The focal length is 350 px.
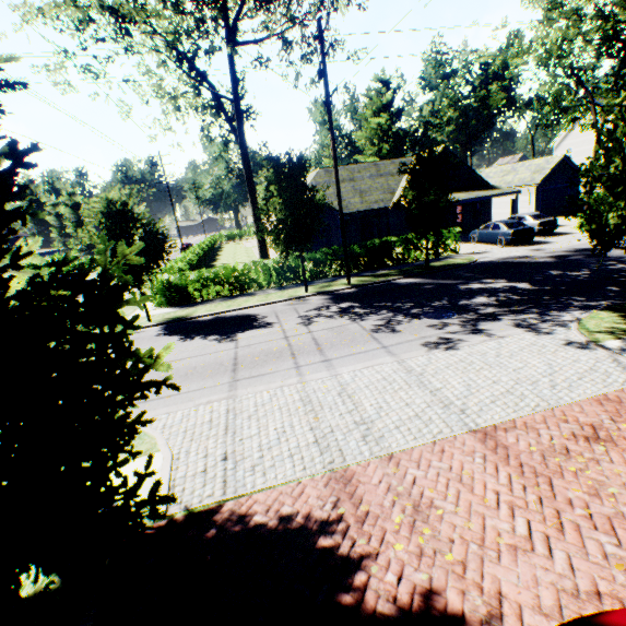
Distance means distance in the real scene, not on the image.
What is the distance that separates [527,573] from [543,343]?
23.4 feet

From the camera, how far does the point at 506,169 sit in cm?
3975

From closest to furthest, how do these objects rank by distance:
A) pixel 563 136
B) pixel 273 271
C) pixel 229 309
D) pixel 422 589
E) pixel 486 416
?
pixel 422 589, pixel 486 416, pixel 229 309, pixel 273 271, pixel 563 136

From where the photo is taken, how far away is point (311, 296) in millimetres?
18067

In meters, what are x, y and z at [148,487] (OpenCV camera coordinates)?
(-2.91, 3.07, 6.14)

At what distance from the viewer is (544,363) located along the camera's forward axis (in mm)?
8272

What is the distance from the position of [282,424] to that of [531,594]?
4915 mm

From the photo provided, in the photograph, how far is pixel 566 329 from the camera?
9.96 meters

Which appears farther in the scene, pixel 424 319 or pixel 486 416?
pixel 424 319

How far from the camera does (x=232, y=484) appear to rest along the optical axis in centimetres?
603

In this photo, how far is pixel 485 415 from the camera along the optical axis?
6.82m

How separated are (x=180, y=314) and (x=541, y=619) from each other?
17502mm

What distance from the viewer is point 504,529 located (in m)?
4.21

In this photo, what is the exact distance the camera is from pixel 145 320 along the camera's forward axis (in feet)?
58.2

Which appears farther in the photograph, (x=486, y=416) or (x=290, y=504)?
(x=486, y=416)

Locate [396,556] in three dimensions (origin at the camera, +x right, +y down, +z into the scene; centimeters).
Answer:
(97, 287, 410)

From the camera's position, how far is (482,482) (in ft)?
16.7

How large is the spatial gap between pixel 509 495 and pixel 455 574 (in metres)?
1.54

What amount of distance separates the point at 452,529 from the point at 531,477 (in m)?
1.56

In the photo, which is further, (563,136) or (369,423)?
(563,136)

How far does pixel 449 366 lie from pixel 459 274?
10621 mm

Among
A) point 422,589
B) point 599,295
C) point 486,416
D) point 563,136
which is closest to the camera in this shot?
point 422,589

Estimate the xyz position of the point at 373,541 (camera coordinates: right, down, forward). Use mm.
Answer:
(751, 2873, 4382)
